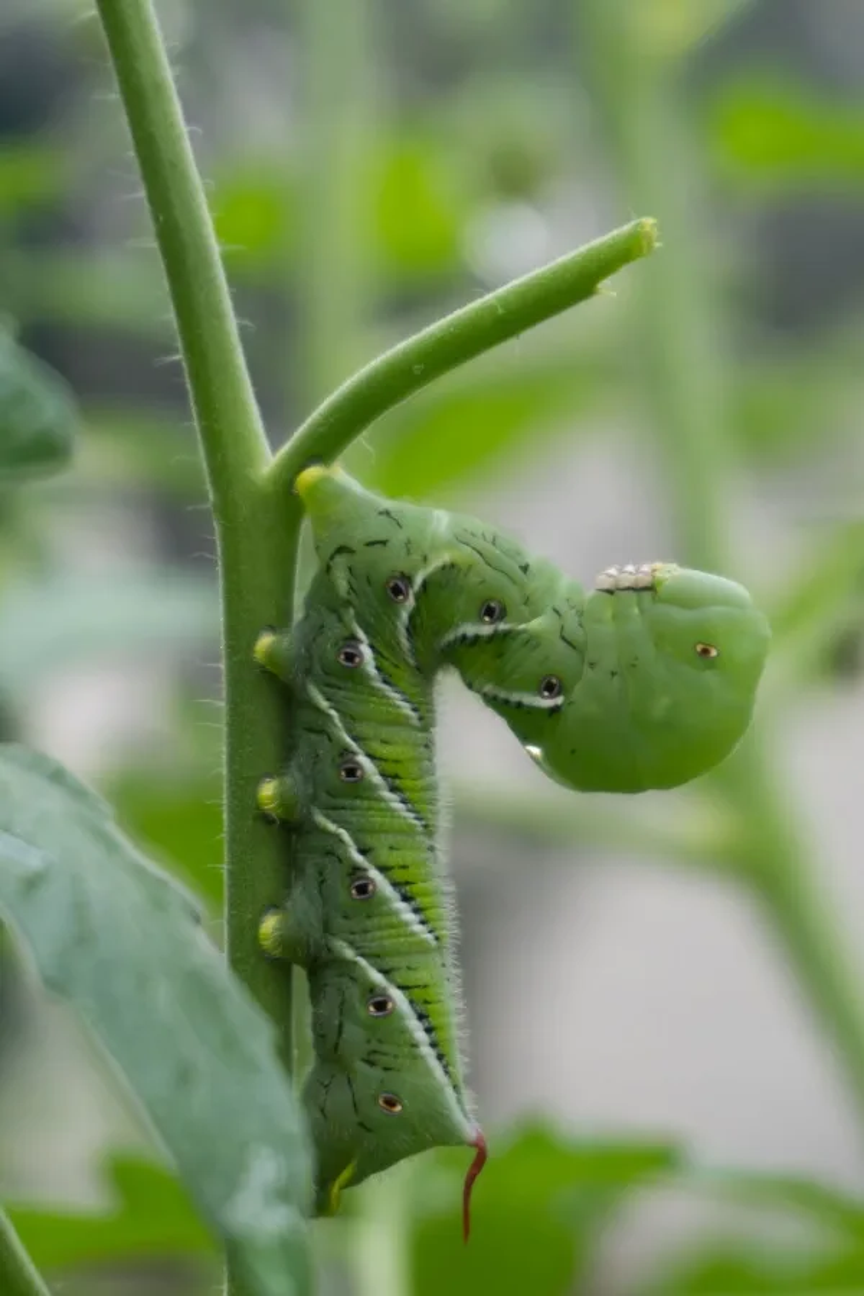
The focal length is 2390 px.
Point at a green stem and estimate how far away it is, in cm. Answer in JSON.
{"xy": [455, 346], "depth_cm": 15.2}
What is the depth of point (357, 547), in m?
0.21
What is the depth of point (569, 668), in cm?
21.4
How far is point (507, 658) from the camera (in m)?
0.22
